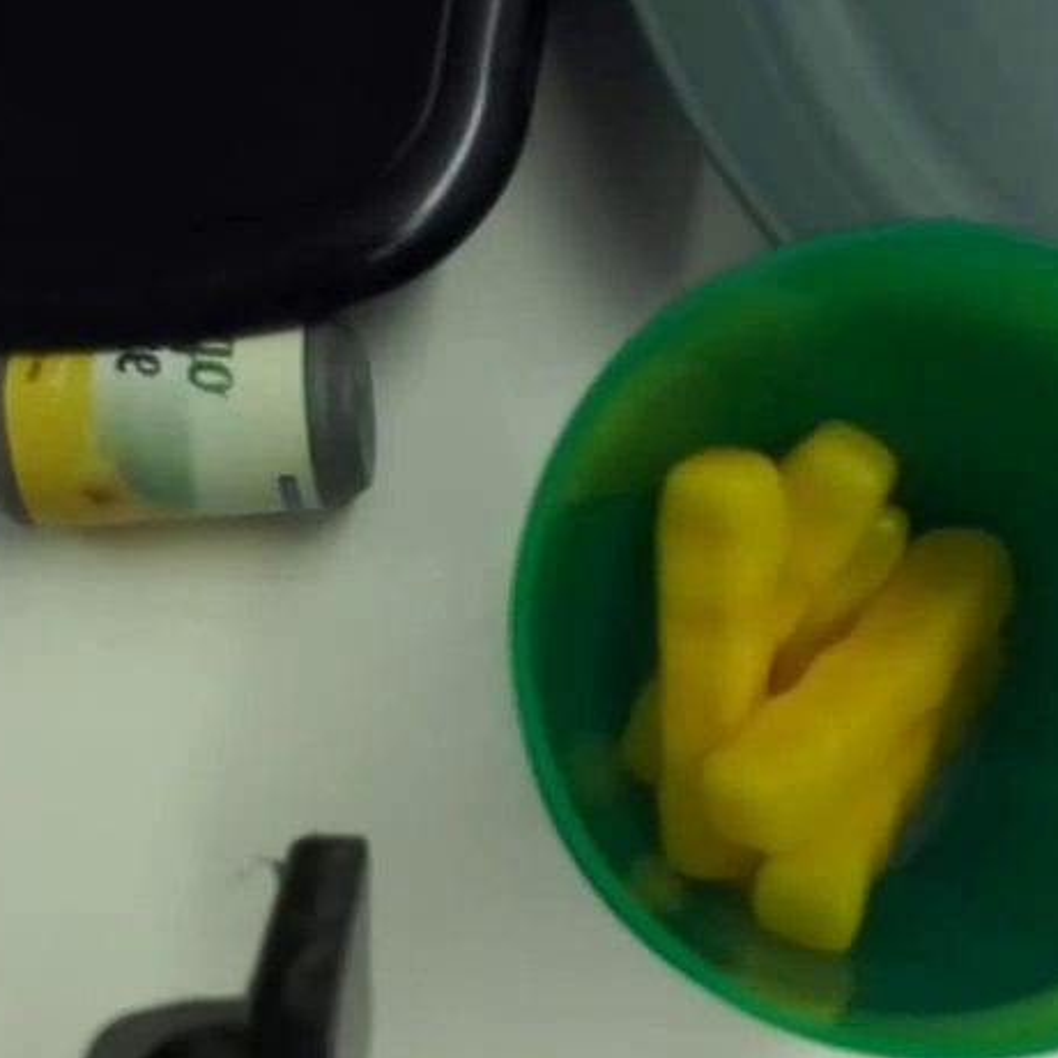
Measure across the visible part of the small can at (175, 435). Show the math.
Actual size ~ 2.4 cm
Edge pixels: (166, 345), (184, 517)
Apparent size = sqrt((184 - 166)**2 + (517 - 345)**2) = 173 px
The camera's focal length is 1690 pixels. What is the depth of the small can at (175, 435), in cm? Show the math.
Distance = focal length * actual size / apparent size = 1690 * 2.4 / 173 = 23.4 cm
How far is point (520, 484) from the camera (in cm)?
25.4
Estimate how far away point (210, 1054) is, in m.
0.115
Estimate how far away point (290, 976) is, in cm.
12.8
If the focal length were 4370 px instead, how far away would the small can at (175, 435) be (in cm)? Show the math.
Distance = focal length * actual size / apparent size = 4370 * 2.4 / 173 = 60.6 cm
